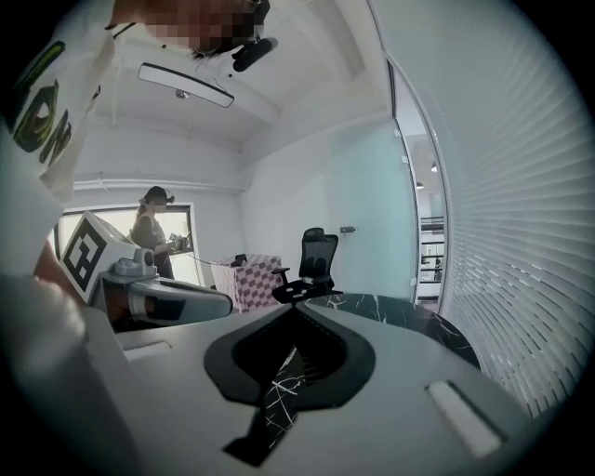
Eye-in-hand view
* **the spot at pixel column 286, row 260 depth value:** 240 cm
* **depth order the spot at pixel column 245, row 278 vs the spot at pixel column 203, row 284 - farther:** The spot at pixel column 203, row 284
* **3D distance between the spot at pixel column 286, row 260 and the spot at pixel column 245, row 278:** 107 cm
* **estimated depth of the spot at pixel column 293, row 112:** 208 cm
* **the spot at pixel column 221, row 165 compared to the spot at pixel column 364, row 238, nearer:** The spot at pixel column 364, row 238
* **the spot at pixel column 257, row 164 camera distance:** 264 cm
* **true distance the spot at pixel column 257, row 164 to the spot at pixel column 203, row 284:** 278 cm
